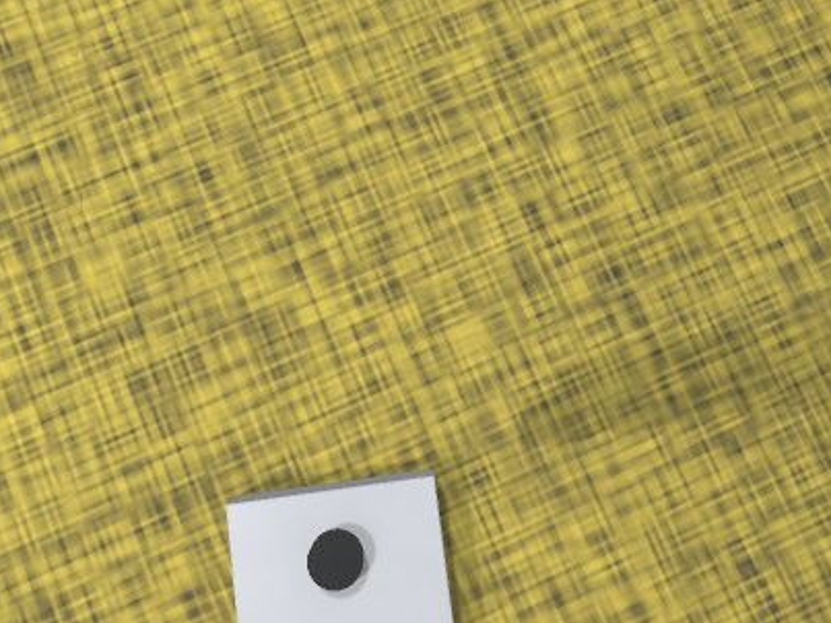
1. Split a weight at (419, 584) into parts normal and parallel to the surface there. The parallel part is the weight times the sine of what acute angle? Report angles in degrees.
0
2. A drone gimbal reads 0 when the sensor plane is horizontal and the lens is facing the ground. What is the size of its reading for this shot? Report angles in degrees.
5
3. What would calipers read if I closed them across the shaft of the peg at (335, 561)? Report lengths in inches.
0.7
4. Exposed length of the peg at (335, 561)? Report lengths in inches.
0.3
